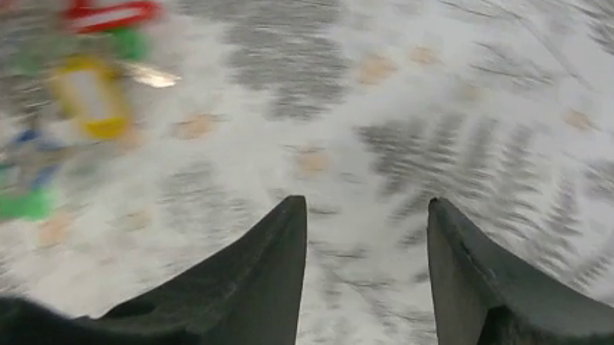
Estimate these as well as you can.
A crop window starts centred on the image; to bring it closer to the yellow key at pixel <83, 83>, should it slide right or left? Left.
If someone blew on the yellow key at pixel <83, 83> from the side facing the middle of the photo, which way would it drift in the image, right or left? Left.
